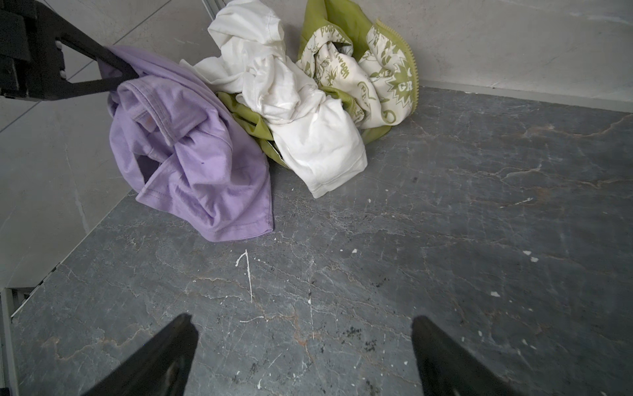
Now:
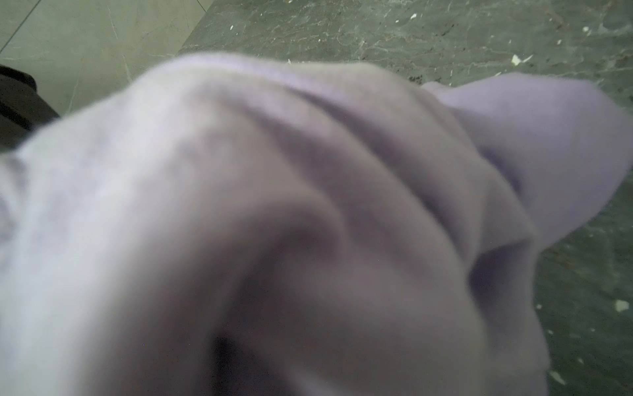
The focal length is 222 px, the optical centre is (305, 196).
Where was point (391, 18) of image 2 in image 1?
[336, 244]
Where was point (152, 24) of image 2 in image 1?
[112, 151]
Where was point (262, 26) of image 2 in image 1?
hidden
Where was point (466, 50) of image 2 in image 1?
[395, 316]
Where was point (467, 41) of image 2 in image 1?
[396, 305]
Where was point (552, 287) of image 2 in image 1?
out of view
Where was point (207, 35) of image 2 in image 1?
hidden
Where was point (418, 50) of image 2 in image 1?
[358, 296]
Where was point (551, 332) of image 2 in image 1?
out of view
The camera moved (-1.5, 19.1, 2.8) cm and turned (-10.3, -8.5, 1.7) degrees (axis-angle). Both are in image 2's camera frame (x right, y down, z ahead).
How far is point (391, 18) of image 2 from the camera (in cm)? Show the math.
In image 1: (336, 244)
Lens distortion: small, but non-square pixels can throw off triangulation
Estimated depth ≈ 24.8 cm
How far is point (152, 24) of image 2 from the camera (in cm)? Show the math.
In image 1: (112, 151)
Lens distortion: small, but non-square pixels can throw off triangulation
Estimated depth ≈ 50.5 cm
